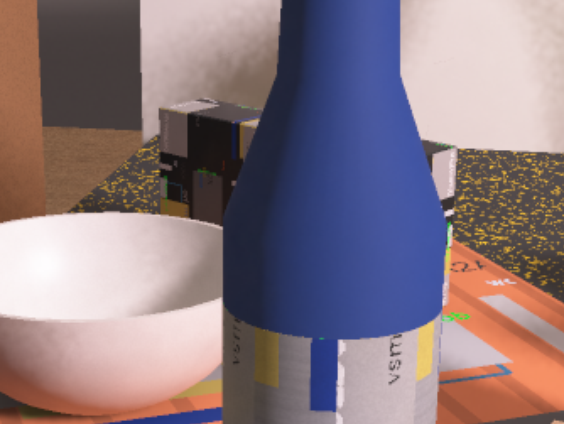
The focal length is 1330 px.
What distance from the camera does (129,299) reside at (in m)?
0.640

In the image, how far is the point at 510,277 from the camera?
74.4 centimetres

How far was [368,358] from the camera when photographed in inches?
13.37

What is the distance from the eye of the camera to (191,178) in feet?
2.475

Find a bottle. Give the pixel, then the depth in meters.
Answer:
(331, 304), 0.334 meters

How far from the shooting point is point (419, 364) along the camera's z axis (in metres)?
0.350

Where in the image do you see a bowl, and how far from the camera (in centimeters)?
[81, 286], 64.1 centimeters
